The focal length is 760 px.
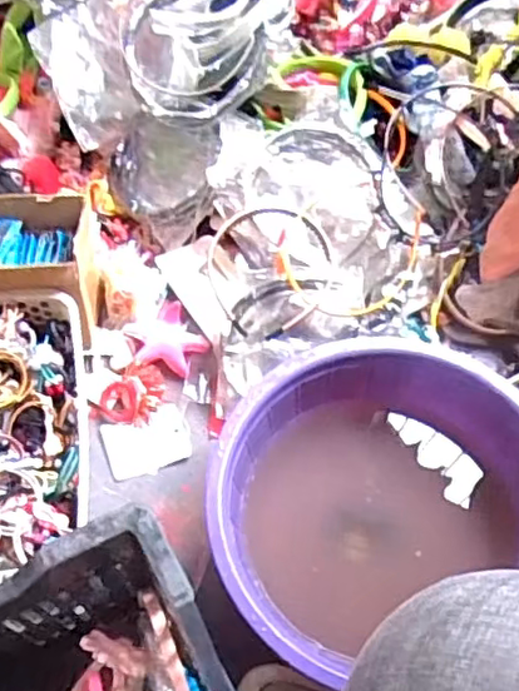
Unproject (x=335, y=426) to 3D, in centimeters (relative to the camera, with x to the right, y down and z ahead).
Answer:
(6.9, 7.5, 70.1)

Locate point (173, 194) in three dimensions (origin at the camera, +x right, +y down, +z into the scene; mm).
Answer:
(-93, -160, 816)

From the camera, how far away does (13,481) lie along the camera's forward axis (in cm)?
58.5

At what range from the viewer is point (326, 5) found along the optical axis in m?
0.93

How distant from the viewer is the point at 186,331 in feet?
2.52

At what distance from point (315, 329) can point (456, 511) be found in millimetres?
220

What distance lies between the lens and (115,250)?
0.80 m

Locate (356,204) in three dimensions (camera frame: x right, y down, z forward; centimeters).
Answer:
(9.8, -14.3, 79.5)

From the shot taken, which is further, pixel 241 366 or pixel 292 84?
pixel 292 84

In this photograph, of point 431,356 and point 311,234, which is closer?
point 431,356

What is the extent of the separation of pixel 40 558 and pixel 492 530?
0.39 m

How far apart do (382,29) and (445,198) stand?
0.27m

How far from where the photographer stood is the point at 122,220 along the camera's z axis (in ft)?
2.73

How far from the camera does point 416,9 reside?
0.97 metres

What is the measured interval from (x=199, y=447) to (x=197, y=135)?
339mm

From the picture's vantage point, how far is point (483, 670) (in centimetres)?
21.5

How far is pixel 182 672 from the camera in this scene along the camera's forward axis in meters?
0.50

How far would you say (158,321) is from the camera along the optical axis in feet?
2.52

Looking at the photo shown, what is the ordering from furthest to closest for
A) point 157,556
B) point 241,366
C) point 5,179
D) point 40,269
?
1. point 5,179
2. point 241,366
3. point 40,269
4. point 157,556

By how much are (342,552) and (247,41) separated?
0.54 meters

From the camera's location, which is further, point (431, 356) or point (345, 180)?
point (345, 180)

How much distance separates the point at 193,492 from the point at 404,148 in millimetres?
447

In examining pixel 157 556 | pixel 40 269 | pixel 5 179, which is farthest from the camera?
pixel 5 179
